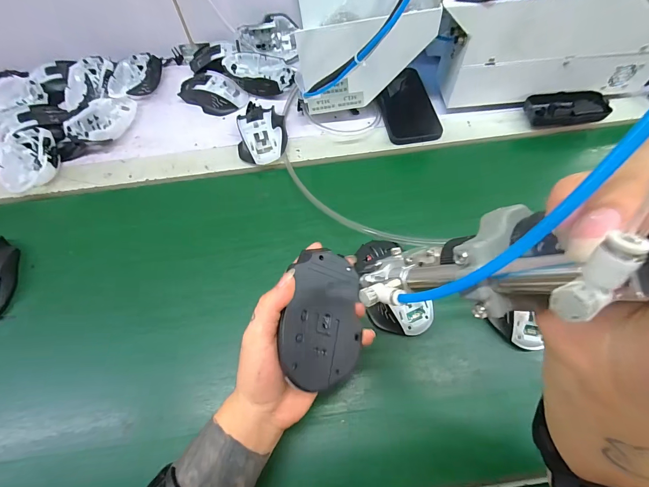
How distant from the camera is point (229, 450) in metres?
0.248

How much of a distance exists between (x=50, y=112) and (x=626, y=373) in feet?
2.399

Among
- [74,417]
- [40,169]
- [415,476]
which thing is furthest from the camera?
[40,169]

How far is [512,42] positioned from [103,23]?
0.631 metres

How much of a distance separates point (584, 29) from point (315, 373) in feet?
1.749

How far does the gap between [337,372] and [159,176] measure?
39.1 centimetres

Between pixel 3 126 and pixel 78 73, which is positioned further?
pixel 78 73

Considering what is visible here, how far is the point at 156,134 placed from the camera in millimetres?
525

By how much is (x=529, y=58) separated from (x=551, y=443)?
456mm

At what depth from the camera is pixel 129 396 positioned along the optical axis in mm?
437

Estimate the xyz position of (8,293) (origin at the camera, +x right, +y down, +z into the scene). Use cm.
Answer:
(-39.6, 6.3, 40.3)

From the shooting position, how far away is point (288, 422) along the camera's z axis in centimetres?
26.8

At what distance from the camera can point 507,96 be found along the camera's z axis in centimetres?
47.8

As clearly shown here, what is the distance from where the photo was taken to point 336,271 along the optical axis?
286 mm

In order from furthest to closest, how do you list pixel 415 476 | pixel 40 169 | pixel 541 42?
pixel 40 169 > pixel 541 42 > pixel 415 476

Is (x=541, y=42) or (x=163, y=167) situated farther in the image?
(x=163, y=167)

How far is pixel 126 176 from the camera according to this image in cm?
47.8

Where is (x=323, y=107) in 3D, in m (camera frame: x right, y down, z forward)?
(-0.002, -0.203, 0.479)

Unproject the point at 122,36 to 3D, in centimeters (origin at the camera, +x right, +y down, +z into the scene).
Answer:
(-35.1, -35.9, 55.9)

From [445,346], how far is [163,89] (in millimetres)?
601

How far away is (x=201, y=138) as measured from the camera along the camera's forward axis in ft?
1.695

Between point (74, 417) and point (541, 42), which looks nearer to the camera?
point (74, 417)

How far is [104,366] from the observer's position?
1.386 ft
